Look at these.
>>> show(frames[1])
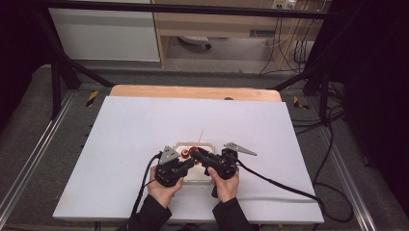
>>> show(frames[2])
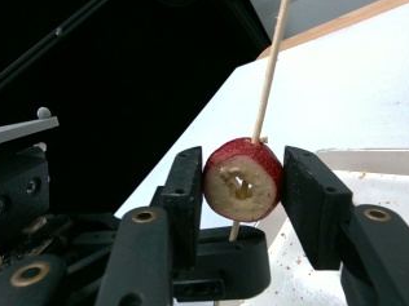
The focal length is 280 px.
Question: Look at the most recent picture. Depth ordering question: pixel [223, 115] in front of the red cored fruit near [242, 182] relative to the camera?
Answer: no

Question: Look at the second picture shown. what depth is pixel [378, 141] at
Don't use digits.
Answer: two hundred six millimetres

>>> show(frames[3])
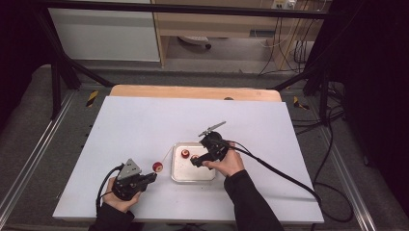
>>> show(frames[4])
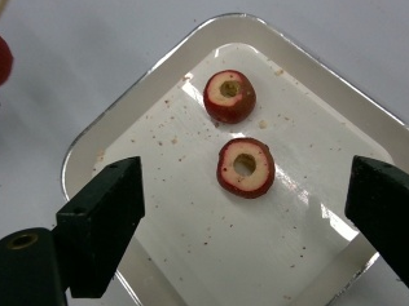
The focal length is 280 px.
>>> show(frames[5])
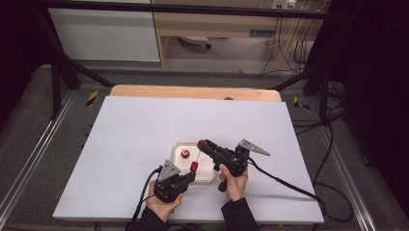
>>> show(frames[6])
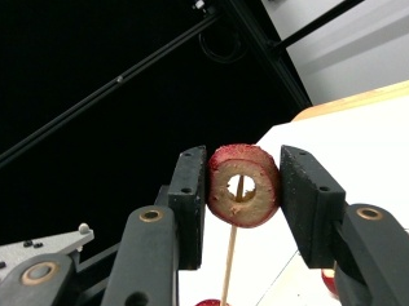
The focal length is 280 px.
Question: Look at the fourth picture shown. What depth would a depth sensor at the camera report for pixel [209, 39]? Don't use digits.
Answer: one hundred seventy-six millimetres

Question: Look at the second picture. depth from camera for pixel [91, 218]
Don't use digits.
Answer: one hundred forty-four millimetres

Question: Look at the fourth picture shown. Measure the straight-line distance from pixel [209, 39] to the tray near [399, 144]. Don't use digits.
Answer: one hundred twenty-two millimetres

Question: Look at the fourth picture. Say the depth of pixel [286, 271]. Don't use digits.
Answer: one hundred thirty-seven millimetres

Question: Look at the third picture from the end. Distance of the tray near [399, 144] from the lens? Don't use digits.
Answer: one hundred thirty-two millimetres

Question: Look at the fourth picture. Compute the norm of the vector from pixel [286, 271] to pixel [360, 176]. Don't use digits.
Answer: seventy-two millimetres

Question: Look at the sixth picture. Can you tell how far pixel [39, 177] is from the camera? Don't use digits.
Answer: one thousand sixty-one millimetres

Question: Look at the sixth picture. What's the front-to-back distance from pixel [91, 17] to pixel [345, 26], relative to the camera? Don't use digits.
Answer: two hundred sixty millimetres

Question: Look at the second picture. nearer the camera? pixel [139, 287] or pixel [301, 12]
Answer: pixel [139, 287]

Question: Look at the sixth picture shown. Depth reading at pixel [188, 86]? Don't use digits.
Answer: one thousand three hundred seventeen millimetres

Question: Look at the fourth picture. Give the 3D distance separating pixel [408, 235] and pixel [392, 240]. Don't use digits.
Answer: six millimetres

